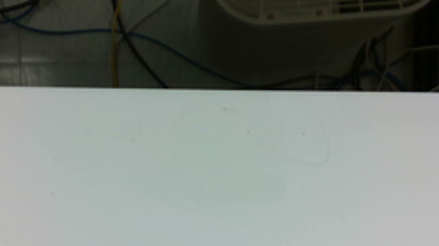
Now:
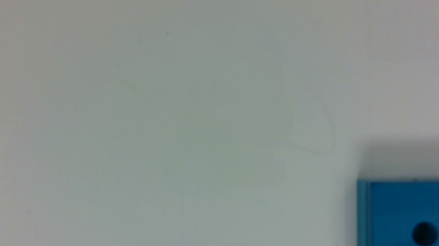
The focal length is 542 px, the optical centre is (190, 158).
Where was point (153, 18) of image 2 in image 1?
[39, 180]
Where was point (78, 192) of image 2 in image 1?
out of view
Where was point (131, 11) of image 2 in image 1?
[18, 172]
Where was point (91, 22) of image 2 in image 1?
out of view
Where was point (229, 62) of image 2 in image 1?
[113, 225]
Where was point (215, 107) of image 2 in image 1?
out of view
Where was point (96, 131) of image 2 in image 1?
out of view
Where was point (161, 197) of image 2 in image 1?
out of view
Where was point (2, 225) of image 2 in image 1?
out of view
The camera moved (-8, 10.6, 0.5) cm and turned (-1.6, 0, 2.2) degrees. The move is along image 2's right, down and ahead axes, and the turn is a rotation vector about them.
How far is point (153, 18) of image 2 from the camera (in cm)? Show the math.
Same point in image 1: (39, 180)
Lens distortion: small
Without the rotation = (39, 180) rotated by (1.6, 0, -2.2) degrees = (40, 171)
Disparity in y = 171 - 18 = 153 px
Pixels from centre = 171 - 158 = 13 px
Depth = (focal length * move down - pixels from centre * move ahead) / disparity = (542 * 10.6 - 13 * 0.5) / 153 = (5745.2 - 6.5) / 153 = 5738.7 / 153 = 37.5 cm
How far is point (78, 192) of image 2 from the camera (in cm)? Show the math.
Same point in image 1: out of view, so can't triangulate
Depth: about 38.0 cm
